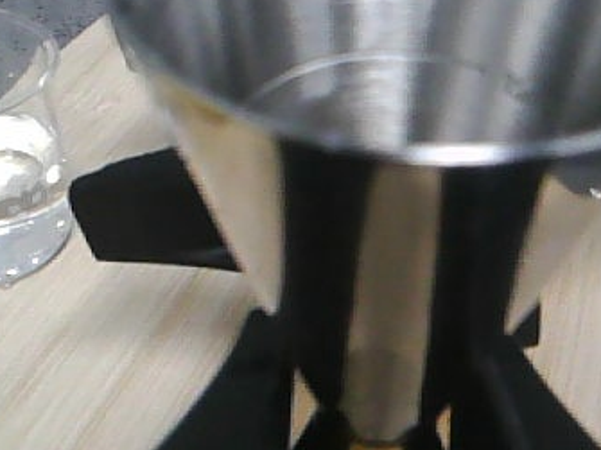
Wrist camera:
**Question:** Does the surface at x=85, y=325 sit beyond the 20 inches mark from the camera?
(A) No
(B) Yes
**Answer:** A

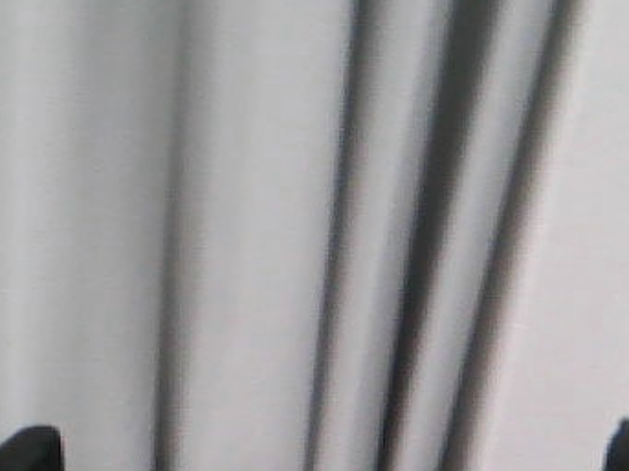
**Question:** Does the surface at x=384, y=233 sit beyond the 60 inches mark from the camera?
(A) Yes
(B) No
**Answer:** B

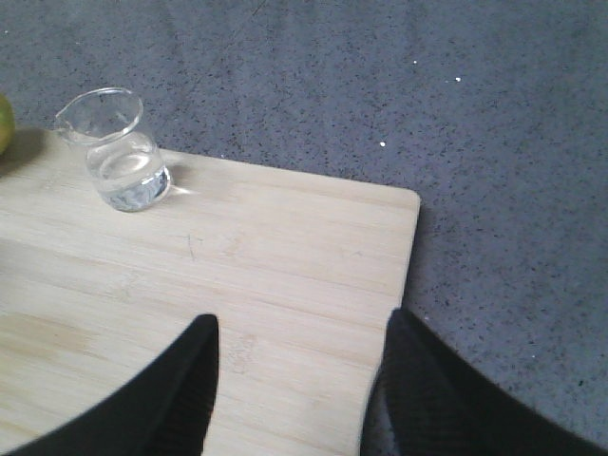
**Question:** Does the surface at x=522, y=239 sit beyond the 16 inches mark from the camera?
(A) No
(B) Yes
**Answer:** A

